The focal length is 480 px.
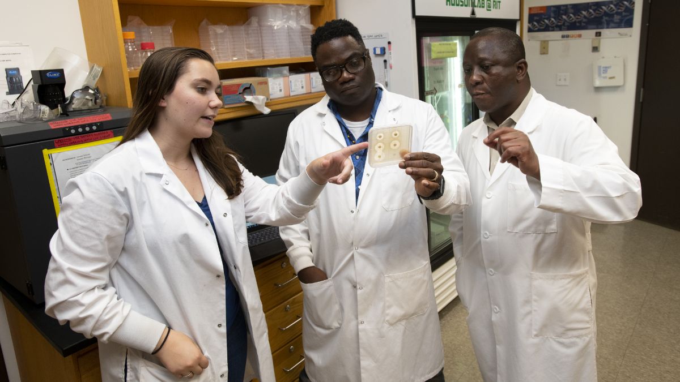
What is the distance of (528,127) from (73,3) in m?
1.90

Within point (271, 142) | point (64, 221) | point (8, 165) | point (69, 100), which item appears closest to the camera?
point (64, 221)

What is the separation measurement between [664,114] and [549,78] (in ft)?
3.39

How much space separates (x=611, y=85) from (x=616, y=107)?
209mm

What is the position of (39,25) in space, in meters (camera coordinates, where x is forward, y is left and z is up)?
(1.96, 1.23, 0.67)

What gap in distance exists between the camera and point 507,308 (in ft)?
5.26

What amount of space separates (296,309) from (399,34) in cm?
152

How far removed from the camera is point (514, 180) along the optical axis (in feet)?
5.06

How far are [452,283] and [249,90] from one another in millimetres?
1797

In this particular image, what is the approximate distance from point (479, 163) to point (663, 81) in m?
3.37

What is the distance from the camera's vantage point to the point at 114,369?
1.30 meters

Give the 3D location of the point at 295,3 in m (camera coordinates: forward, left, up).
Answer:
(2.50, 0.23, 0.98)

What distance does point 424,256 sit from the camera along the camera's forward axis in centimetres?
178

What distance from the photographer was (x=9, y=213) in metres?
1.54

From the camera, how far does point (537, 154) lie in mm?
1317

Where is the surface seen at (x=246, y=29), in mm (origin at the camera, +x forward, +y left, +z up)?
(2441, 474, 824)

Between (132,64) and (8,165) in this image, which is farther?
(132,64)

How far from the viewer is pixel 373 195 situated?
170cm

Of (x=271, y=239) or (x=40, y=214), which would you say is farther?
(x=271, y=239)

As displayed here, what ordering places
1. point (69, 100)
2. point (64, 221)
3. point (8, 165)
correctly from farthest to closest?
point (69, 100) > point (8, 165) > point (64, 221)

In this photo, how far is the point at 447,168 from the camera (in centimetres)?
163

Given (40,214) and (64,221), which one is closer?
(64,221)

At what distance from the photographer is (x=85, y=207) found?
1151 mm
